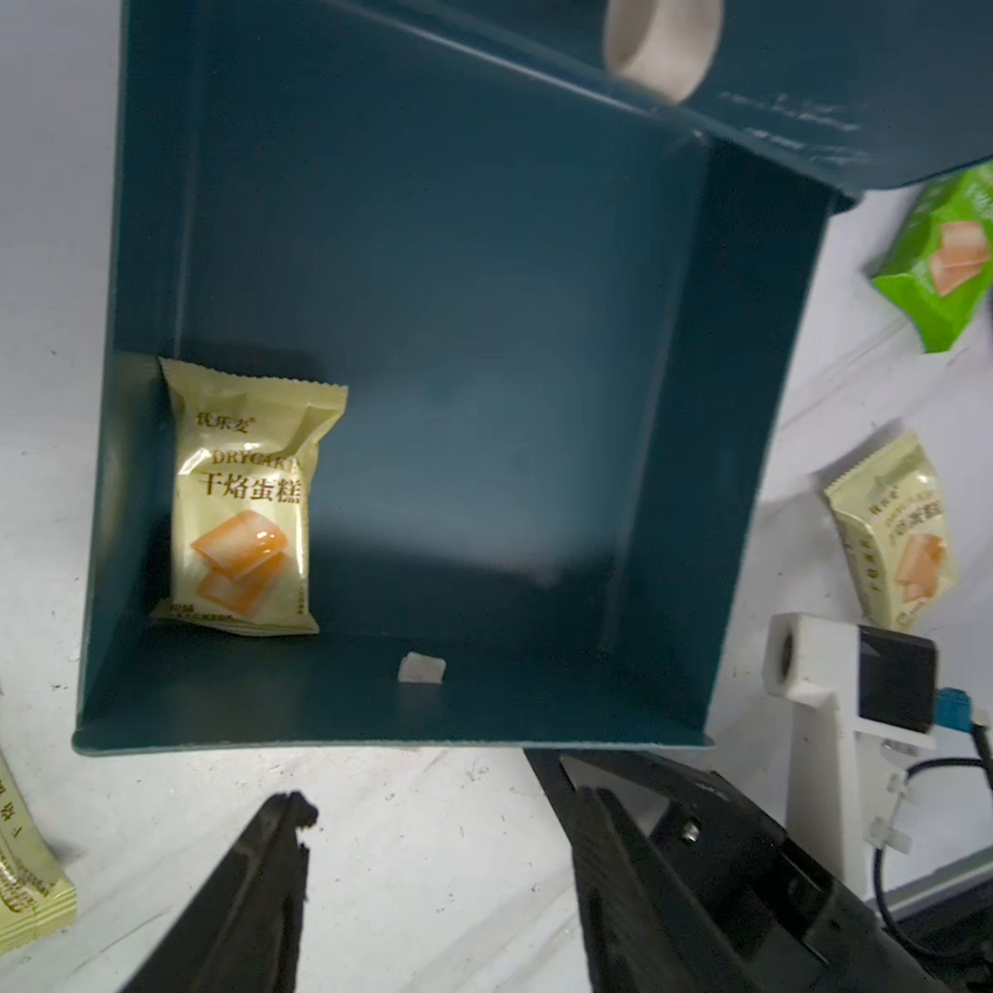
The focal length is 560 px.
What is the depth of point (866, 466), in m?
0.251
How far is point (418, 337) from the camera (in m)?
0.193
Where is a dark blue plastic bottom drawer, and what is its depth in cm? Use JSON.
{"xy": [411, 218], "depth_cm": 18.5}
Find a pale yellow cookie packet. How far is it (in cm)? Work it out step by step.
Pixel: (886, 501)
Edge pixels: (871, 455), (922, 612)
Apparent size = sqrt((922 - 871)**2 + (612 - 455)**2) = 165 px
True size ~ 8.0 cm
Depth = focal length * true size / apparent size = 560 * 8.0 / 165 = 27.2 cm
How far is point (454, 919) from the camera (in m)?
0.246
